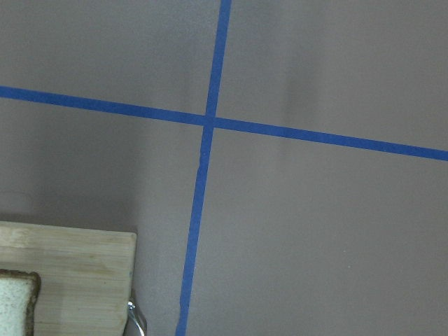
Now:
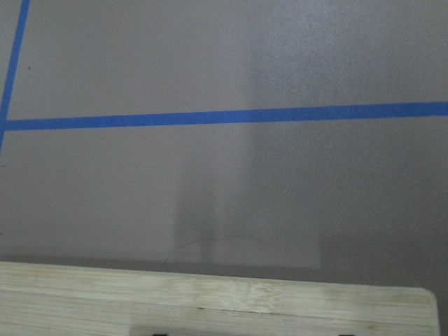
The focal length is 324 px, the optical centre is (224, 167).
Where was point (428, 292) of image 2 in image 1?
[131, 236]
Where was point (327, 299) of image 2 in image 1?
[65, 239]
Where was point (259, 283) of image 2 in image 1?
[18, 228]
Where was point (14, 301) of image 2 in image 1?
out of view
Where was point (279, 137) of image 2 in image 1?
[51, 117]
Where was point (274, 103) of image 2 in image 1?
[49, 88]
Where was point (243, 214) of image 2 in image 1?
[17, 175]
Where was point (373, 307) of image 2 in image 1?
[94, 245]
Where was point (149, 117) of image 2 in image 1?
out of view
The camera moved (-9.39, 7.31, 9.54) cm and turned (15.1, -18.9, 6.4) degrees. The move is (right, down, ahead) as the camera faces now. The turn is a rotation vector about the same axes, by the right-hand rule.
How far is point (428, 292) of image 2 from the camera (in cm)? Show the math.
Match in image 1: (131, 236)
Lens distortion: small
Corrected for the turn = (131, 236) rotated by (-15.1, 18.9, -6.4) degrees = (251, 334)
Parallax in x = 251 - 428 = -177 px
Pixels from centre = 251 - 224 = 27 px
Depth = (focal length * move right - pixels from centre * move ahead) / parallax = (324 * (-9.39) - 27 * 9.54) / (-177) = (-3042.36 - 257.58) / (-177) = -3299.94 / (-177) = 18.6 cm
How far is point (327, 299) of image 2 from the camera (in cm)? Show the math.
Match in image 1: (65, 239)
Lens distortion: small
Corrected for the turn = (65, 239) rotated by (-15.1, 18.9, -6.4) degrees = (187, 337)
Parallax in x = 187 - 327 = -140 px
Pixels from centre = 187 - 224 = -37 px
Depth = (focal length * move right - pixels from centre * move ahead) / parallax = (324 * (-9.39) - (-37) * 9.54) / (-140) = (-3042.36 - (-352.98)) / (-140) = -2689.38 / (-140) = 19.2 cm
